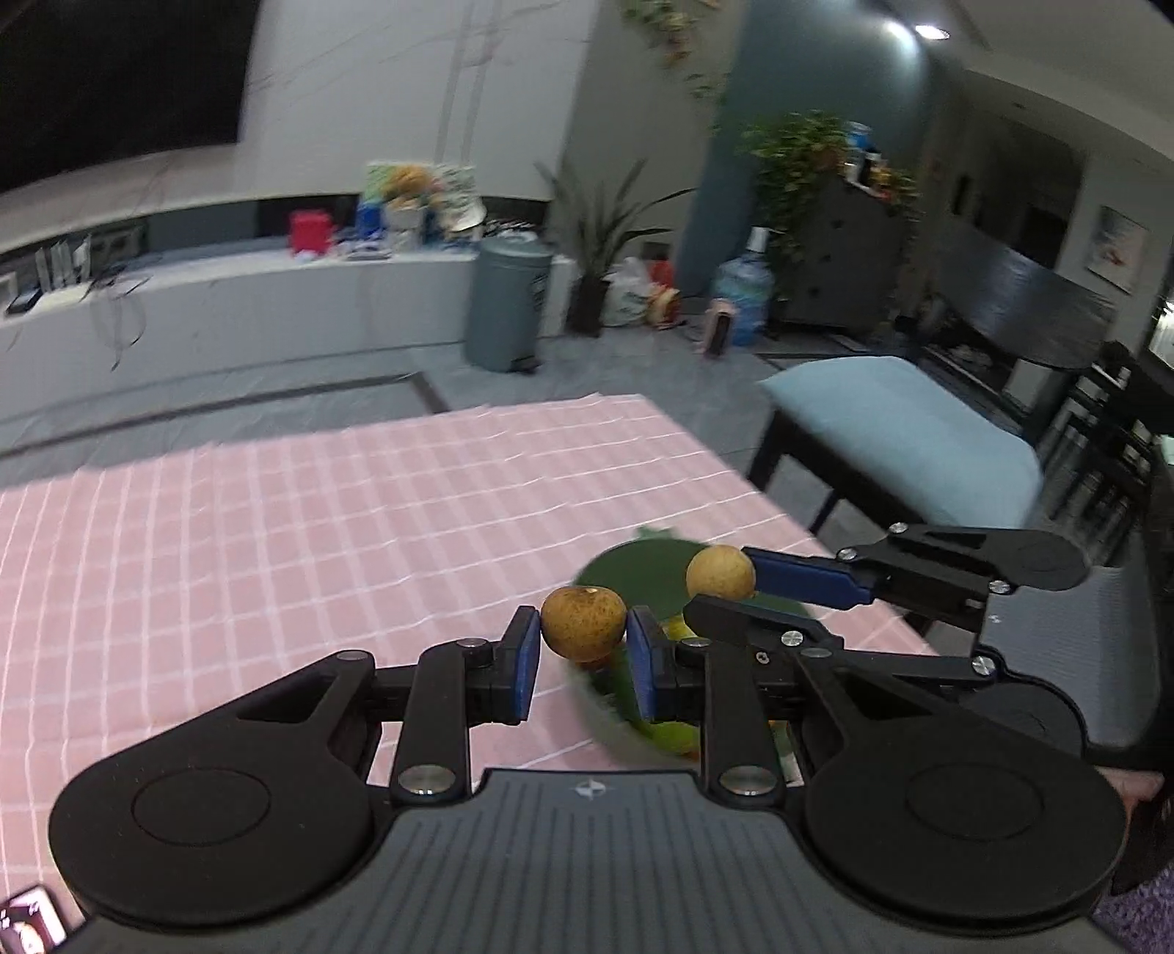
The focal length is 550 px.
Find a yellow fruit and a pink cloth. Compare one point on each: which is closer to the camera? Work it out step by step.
Yellow fruit: at (719, 571), depth ≈ 18.2 cm
Pink cloth: at (165, 588), depth ≈ 31.8 cm
Comparison: 18.2 < 31.8
Closer: yellow fruit
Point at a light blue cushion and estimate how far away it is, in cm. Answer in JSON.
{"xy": [878, 412], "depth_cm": 66.4}
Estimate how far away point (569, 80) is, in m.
1.553
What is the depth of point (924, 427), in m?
0.665
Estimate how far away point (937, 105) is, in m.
2.488
